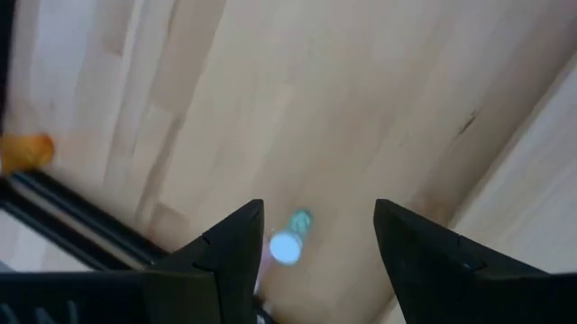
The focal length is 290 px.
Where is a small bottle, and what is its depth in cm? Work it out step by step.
Position in the image: (27, 149)
Edges: (26, 135), (27, 169)
Apparent size = √((27 − 26)² + (169 − 135)²) = 34 px
Physical size ≈ 4.2 cm
Depth = focal length × physical size ÷ apparent size = 290 × 4.2 ÷ 34 = 35.8 cm
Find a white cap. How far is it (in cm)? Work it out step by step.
Position in the image: (285, 246)
Edges: (269, 242), (300, 252)
Apparent size = √((300 − 269)² + (252 − 242)²) = 33 px
Physical size ≈ 2.7 cm
Depth = focal length × physical size ÷ apparent size = 290 × 2.7 ÷ 33 = 23.7 cm
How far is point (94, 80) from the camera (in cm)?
33.0
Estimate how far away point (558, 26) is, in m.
0.212
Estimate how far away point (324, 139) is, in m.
0.277
